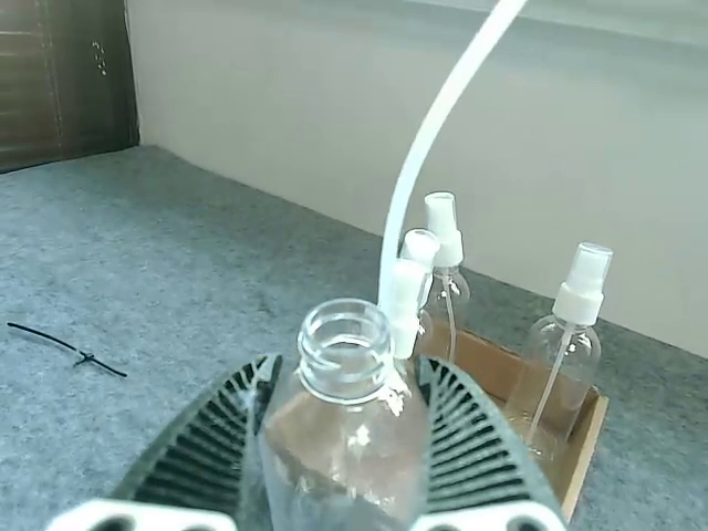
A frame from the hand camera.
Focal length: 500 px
i need the depth for pixel (448, 237)
A rough figure will do. Use a full sentence.
From the viewpoint of this photo, pixel (448, 237) is 296 millimetres away.

Is pixel (258, 370) in excess of 200 millimetres from the lens? Yes or no?
No.

distance from pixel (448, 237) to pixel (167, 264)? A rough figure will do. Use a full sentence.
Measured point to point, pixel (448, 237) and pixel (167, 264) are 295 millimetres apart.

Depth reading at pixel (665, 328)? A rough figure will do. Tell me briefly.
The image puts pixel (665, 328) at a depth of 444 millimetres.

Looking at this photo, is pixel (239, 328) or pixel (167, 264) farther from where the picture was taken? Use a full sentence.
Checking pixel (239, 328) against pixel (167, 264), the farther from the camera turns out to be pixel (167, 264).

Could you check if pixel (218, 187) is closer to the camera than 300 millimetres? Yes or no?
No.

